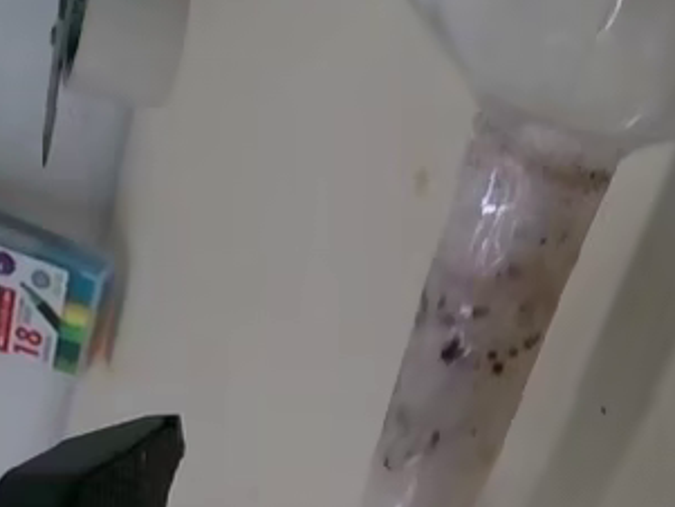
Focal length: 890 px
[request] How much distance separates the camera from point (599, 164)? Answer in centimetres.
[reply] about 9.8 centimeters
[request] how far away is point (14, 339) from the camera in this shot
Answer in centimetres.
[reply] about 51.6 centimeters
[request] What distance is point (176, 449) from the camera at? Answer in centimetres.
[reply] about 9.9 centimeters
[request] Determine whether point (626, 113) is positioned farther from the camera than point (454, 452).
[reply] nope
[request] Let me know the depth of point (532, 162). Answer in centimetres.
[reply] about 9.4 centimeters
[request] Looking at this photo, what's the depth of point (43, 151)? Answer in centimetres.
[reply] about 57.0 centimeters
